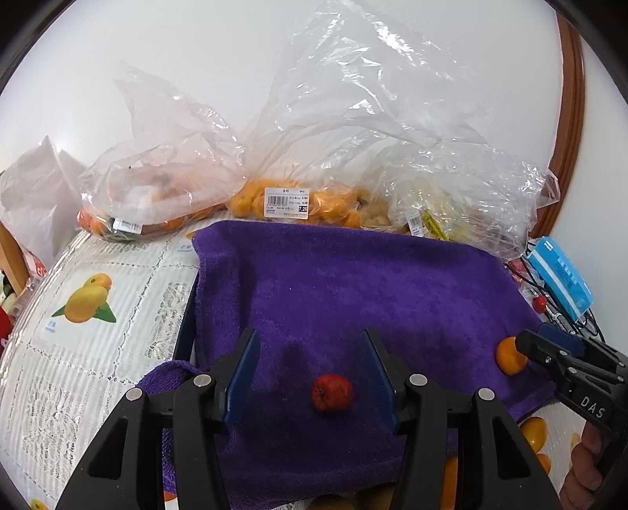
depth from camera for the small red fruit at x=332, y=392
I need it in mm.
120 millimeters

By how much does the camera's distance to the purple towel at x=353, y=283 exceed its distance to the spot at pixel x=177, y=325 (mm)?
62 millimeters

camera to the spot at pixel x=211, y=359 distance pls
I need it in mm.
133 millimeters

